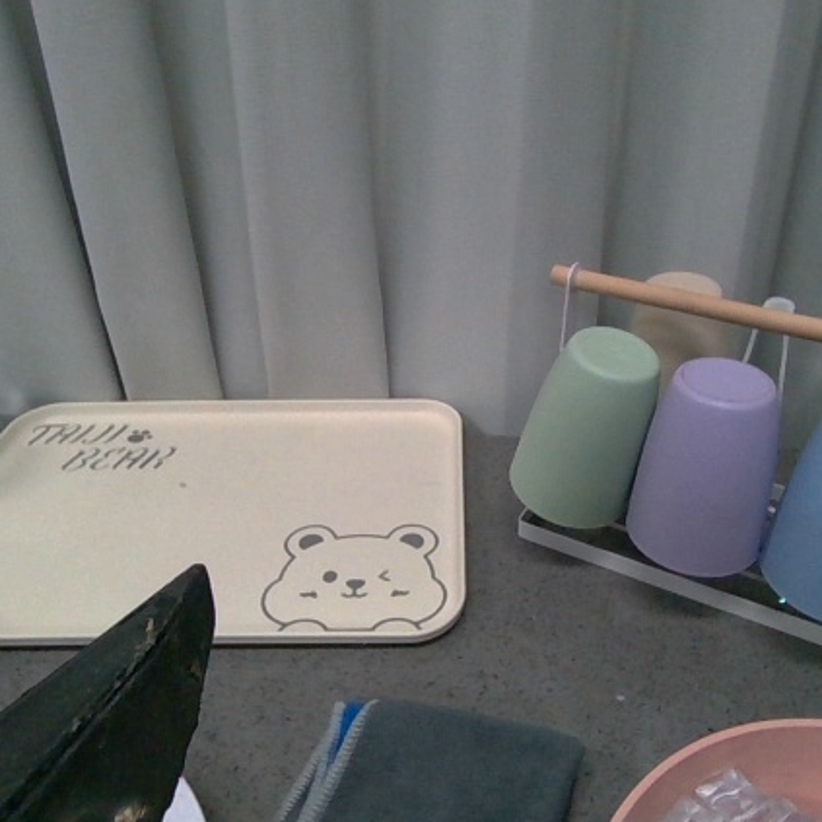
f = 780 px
<question>how far is the cup rack at (778, 327) away from the gripper tips
a. 39.8 centimetres
b. 68.5 centimetres
c. 23.2 centimetres
d. 13.5 centimetres</question>
<answer>a. 39.8 centimetres</answer>
